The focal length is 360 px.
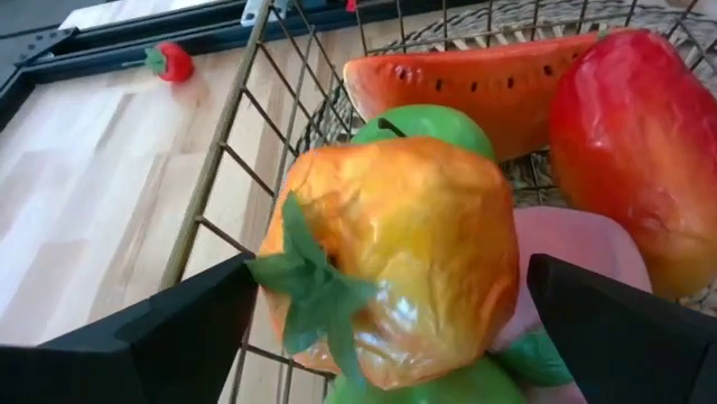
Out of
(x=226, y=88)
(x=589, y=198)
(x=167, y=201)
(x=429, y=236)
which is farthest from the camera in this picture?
(x=226, y=88)

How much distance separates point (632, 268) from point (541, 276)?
45 mm

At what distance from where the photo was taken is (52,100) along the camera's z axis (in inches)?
15.88

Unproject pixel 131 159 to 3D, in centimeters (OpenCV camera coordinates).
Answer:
(-20.5, -4.0, 32.1)

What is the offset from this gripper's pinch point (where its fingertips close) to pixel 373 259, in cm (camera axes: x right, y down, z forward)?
(-0.7, -0.6, -2.5)

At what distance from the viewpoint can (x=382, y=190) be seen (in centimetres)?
8.8

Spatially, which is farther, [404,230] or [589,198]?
[589,198]

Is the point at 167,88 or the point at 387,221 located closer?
the point at 387,221

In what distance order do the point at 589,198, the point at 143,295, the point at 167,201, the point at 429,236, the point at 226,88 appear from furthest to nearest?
the point at 226,88
the point at 167,201
the point at 143,295
the point at 589,198
the point at 429,236

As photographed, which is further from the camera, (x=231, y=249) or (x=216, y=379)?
(x=231, y=249)

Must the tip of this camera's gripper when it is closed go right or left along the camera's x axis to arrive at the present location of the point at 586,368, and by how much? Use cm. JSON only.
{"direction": "right", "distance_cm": 4.2}

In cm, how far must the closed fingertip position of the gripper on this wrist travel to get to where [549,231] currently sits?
5.9

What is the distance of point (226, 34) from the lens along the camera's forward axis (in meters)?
0.377

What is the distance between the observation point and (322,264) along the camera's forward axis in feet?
0.291

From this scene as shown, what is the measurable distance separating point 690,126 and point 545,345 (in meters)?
0.106

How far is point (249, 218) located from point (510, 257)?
20.6cm

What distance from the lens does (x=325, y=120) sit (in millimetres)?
292

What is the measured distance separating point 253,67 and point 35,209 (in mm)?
229

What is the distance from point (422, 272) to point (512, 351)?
0.060 m

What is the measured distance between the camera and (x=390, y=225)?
84 millimetres

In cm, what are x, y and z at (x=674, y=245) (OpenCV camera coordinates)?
(12.1, 1.5, 13.8)

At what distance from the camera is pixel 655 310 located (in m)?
0.069

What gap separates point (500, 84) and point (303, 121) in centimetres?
16.6

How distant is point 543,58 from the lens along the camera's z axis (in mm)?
187

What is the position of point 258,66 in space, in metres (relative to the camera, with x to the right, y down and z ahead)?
(-0.104, -0.138, 0.361)

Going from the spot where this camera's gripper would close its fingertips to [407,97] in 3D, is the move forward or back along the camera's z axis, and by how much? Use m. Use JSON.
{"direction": "forward", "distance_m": 0.094}

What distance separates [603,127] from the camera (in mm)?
151
